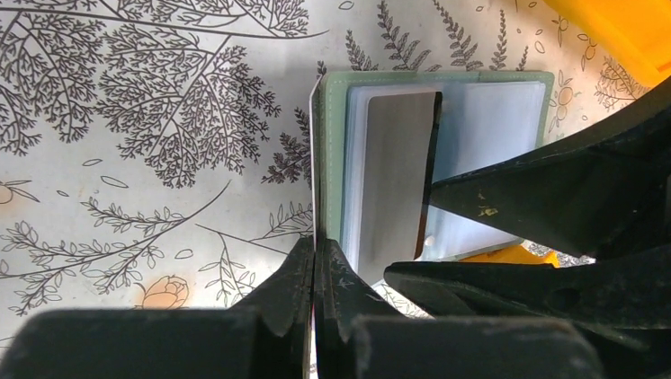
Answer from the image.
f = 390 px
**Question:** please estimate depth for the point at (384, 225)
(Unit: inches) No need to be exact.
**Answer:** Close to 8 in.

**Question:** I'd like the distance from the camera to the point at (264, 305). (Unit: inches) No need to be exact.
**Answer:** It's about 3 in away.

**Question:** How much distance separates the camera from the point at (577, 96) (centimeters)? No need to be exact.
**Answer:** Approximately 24 cm.

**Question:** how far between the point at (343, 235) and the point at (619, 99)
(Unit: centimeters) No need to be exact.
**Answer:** Just about 22 cm.

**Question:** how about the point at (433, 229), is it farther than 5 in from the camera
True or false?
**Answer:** true

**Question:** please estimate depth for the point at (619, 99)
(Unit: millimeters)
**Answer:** I'd say 266 mm.

